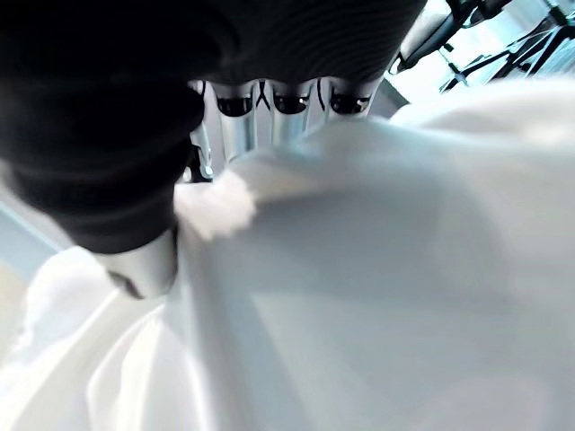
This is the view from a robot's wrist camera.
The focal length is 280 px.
Prompt: From the camera's point of view, is the spot at pixel (196, 336) more than 5 centimeters away?
Response: Yes.

Prompt: In this image, is the spot at pixel (401, 331) over 20 centimeters away from the camera?
Response: No.

Prompt: distance from camera to the spot at pixel (400, 372)?
Response: 9.6 centimeters.

Prompt: Estimate depth: the spot at pixel (95, 182).
Response: 6.7 centimeters.

Prompt: Out of the spot at pixel (209, 178) and the spot at pixel (273, 54), which one is the farther away?
Response: The spot at pixel (209, 178).

Prompt: What's the depth to the spot at pixel (21, 198)?
Response: 6.9 centimeters.

